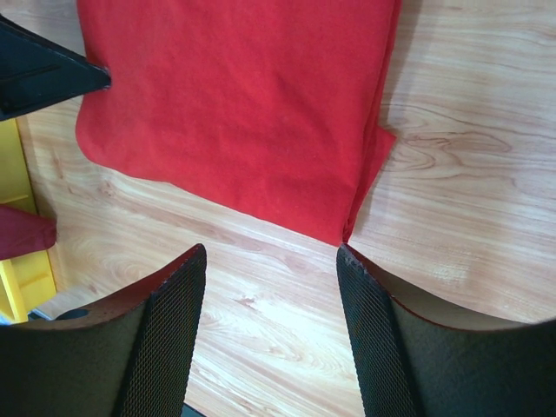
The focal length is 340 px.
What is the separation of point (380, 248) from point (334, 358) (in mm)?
115

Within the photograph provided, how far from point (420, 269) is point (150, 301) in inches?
7.45

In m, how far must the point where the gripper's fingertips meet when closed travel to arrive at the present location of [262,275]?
0.150

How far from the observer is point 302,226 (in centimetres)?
22.7

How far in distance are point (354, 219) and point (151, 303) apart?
6.34 inches

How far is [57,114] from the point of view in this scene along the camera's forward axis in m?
0.365

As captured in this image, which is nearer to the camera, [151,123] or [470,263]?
[470,263]

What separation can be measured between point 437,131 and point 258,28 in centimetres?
12.0

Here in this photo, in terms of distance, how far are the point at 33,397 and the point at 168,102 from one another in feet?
0.714

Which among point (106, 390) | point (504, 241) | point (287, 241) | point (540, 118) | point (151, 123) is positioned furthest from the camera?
point (287, 241)

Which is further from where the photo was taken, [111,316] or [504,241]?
[504,241]

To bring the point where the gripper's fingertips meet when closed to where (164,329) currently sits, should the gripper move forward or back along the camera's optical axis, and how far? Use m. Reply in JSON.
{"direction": "back", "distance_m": 0.056}

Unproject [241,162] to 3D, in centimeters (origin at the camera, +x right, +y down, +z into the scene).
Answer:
(-2.3, -3.0, 23.0)

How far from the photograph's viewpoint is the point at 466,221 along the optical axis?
199mm

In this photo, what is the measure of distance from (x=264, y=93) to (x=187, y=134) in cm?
6.6

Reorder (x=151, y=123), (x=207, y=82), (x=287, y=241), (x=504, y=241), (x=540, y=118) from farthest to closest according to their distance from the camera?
(x=287, y=241)
(x=151, y=123)
(x=207, y=82)
(x=504, y=241)
(x=540, y=118)

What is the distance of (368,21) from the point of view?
0.168 meters

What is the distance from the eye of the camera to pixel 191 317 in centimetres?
12.2

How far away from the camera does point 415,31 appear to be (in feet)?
0.592

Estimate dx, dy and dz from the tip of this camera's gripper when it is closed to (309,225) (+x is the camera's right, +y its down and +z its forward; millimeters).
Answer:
(24, -8, 74)

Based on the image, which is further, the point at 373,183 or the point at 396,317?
the point at 373,183

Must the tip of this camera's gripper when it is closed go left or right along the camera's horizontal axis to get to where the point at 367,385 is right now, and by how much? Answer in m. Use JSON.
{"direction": "right", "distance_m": 0.030}

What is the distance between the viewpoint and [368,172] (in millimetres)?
207

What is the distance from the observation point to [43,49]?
9.49 inches

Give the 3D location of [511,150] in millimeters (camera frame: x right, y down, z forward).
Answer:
(126, -30, 177)

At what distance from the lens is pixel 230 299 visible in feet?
1.062

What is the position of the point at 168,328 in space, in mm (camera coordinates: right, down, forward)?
(-30, 35, 96)
